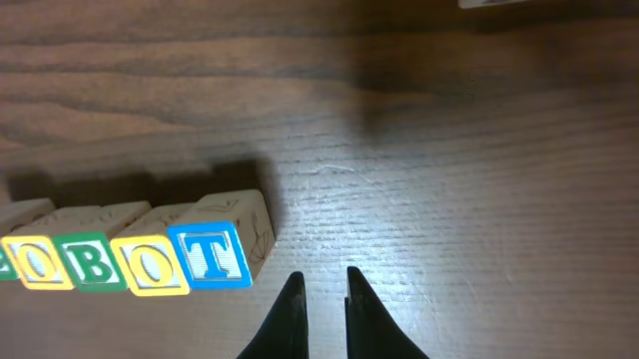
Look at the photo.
Tell me which way, left or right, the TCP should go for the green cube near (83, 248). -> left
In a straight line, how far is the block near (221, 234) from the fingertips? -> It's 0.047 meters.
How far ahead of your fingertips is the green cube near (83, 248), counting only the way the gripper faces? -> Something like 0.042 meters.
